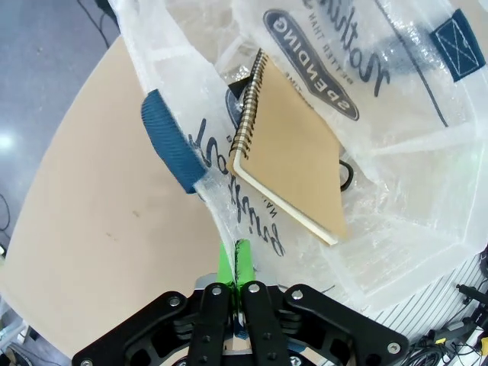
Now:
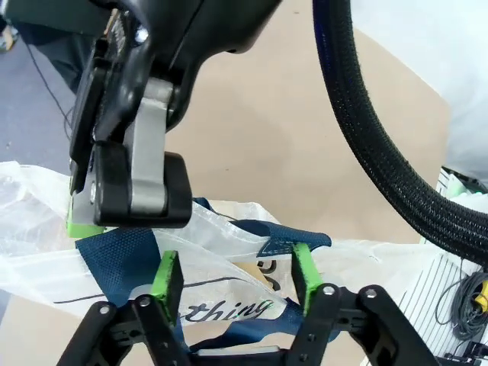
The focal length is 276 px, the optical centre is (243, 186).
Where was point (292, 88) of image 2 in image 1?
out of view
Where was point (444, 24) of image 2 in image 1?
out of view
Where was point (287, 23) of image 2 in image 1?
out of view
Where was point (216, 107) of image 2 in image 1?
out of view
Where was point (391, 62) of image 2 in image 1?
out of view
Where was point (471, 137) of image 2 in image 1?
out of view
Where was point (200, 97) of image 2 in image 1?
out of view
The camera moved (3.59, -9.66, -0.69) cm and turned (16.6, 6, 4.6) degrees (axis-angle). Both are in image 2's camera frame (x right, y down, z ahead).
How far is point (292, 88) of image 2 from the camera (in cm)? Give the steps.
In image 1: out of view, so can't triangulate
Estimated depth ≈ 48.5 cm
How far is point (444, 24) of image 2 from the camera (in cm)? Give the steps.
In image 1: out of view, so can't triangulate
Estimated depth ≈ 67.6 cm
